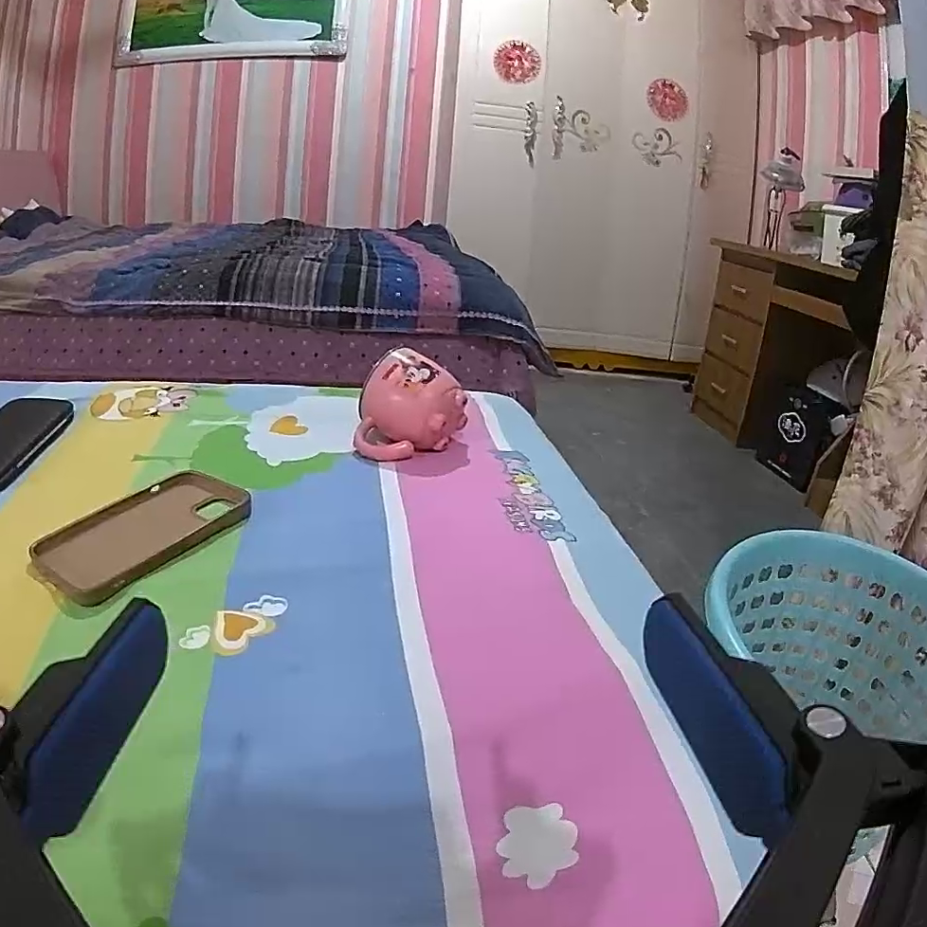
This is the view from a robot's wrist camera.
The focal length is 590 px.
Operator: Horizontal direction for moving the black phone case at x=18, y=432 to the pink mug? (left/right)
Robot: right
Operator: Which way, left or right, should the black phone case at x=18, y=432 be dragged across the image to reach the blue basket at x=850, y=625?
Robot: right
Operator: In the robot's view, is the pink mug narrower than 40 millimeters?
Robot: no
Operator: can you tell me if the blue basket at x=850, y=625 is down or up from the black phone case at x=18, y=432 in the picture?
Robot: down
